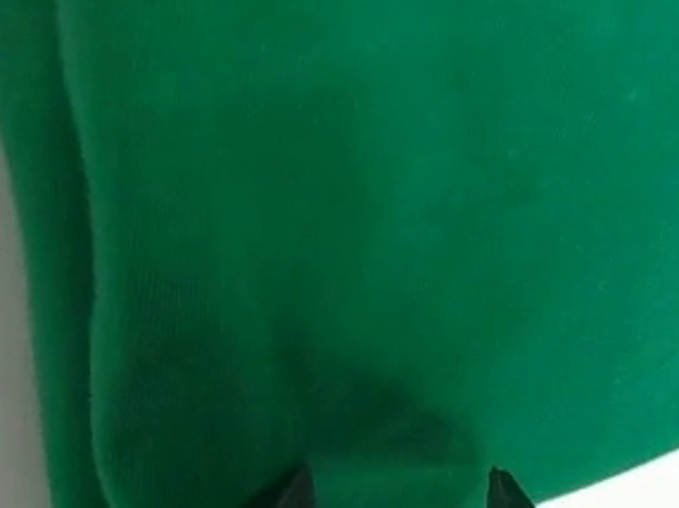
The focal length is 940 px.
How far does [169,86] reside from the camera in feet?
0.366

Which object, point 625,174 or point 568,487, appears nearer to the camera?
point 625,174

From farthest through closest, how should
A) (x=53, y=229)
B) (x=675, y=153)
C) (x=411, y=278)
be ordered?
1. (x=675, y=153)
2. (x=411, y=278)
3. (x=53, y=229)

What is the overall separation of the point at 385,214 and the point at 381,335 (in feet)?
0.065

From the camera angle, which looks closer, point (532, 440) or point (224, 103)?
point (224, 103)

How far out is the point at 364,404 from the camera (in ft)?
0.482

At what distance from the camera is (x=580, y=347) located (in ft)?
0.554

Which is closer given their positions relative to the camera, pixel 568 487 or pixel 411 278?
pixel 411 278

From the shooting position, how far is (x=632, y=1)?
0.144m

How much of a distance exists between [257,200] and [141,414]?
3.2cm

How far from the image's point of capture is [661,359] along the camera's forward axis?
18.5 centimetres

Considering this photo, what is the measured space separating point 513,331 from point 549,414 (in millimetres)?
24

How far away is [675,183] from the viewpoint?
0.166 metres

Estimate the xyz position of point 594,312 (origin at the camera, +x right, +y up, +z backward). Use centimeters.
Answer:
(4.7, -1.1, -16.7)

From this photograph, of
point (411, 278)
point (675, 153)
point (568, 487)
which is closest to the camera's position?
point (411, 278)

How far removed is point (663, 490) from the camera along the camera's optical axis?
0.688ft

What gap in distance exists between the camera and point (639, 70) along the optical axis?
15.0 cm

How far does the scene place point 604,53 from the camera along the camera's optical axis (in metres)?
0.145

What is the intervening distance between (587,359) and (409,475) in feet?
0.137

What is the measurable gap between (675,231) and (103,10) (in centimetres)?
11.2

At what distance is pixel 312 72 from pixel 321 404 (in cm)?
5.0

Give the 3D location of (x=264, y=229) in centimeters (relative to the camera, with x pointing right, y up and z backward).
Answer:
(-1.0, 0.3, -12.6)

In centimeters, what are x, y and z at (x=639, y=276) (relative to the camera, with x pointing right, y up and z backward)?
(5.6, -0.4, -17.1)
